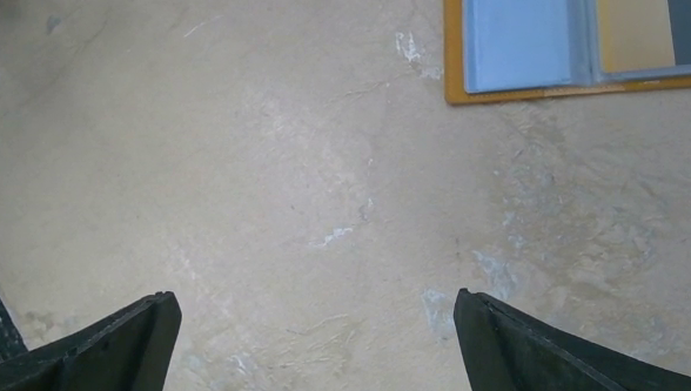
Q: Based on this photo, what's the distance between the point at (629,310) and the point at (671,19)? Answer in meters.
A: 0.167 m or so.
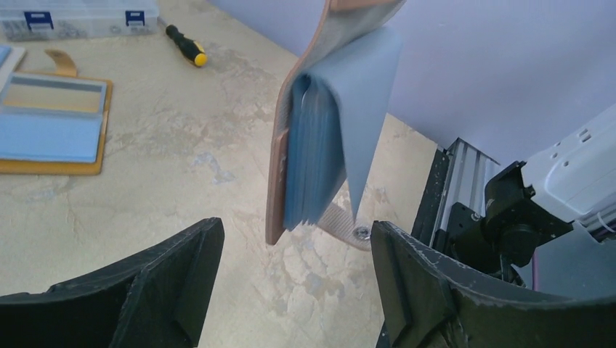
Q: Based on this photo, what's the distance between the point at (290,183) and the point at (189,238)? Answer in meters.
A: 0.042 m or so.
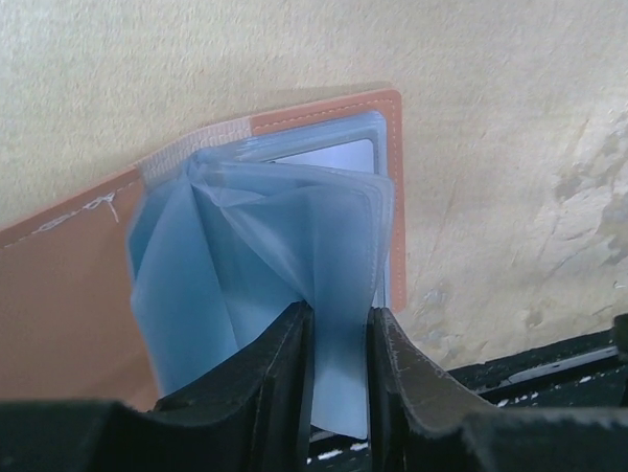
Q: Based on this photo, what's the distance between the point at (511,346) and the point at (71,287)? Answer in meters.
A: 0.225 m or so.
